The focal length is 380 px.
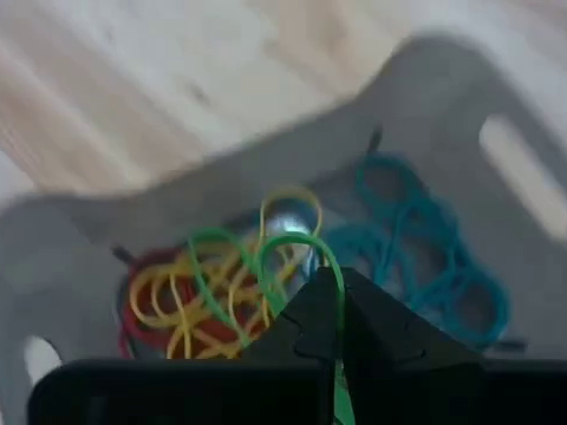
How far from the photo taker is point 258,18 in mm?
276

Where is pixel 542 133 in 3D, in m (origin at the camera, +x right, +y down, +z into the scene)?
(0.172, -0.052, 0.247)

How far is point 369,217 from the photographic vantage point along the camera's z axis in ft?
0.71

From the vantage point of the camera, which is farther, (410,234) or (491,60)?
(491,60)

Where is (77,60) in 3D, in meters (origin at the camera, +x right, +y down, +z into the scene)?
(-0.137, -0.101, 0.260)

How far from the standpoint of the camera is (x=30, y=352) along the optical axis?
0.656 feet

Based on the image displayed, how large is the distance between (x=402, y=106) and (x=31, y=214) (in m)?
0.23

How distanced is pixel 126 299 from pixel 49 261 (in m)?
0.05

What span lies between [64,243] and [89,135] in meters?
0.07

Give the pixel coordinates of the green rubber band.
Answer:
(273, 262)

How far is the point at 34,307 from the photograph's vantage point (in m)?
0.21

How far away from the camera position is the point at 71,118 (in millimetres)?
246

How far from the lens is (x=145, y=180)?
23.3cm

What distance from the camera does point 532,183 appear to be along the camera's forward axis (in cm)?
23.5

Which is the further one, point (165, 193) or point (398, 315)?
point (165, 193)

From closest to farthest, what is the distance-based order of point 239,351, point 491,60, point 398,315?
point 398,315, point 239,351, point 491,60

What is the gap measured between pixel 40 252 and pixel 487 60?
31.1 cm

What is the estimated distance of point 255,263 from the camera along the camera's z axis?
205mm
